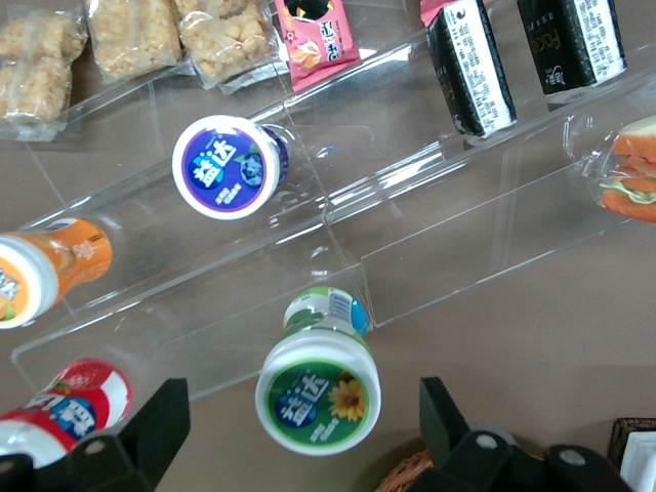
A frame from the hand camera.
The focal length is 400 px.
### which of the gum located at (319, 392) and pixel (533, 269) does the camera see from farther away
pixel (533, 269)

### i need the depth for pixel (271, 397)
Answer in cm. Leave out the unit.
17.0

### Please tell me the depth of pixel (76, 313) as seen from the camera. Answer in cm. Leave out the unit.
41.4

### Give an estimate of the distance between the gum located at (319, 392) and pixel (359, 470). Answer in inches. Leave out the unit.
13.8

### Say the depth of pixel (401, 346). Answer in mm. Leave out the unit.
415

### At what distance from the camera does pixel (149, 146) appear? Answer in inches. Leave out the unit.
14.6

